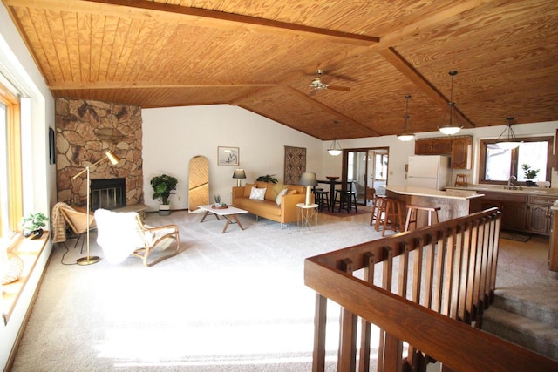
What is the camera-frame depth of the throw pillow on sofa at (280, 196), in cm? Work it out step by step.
Opposite edges: (285, 188), (277, 205)
Actual span across the view ~ 39.7 cm
Span in the image = sqrt((285 - 277)**2 + (205 - 188)**2) = 19 px
Focal length ~ 290 px
Depth = focal length * actual span / span in the image = 290 * 39.7 / 19 = 605.9 cm
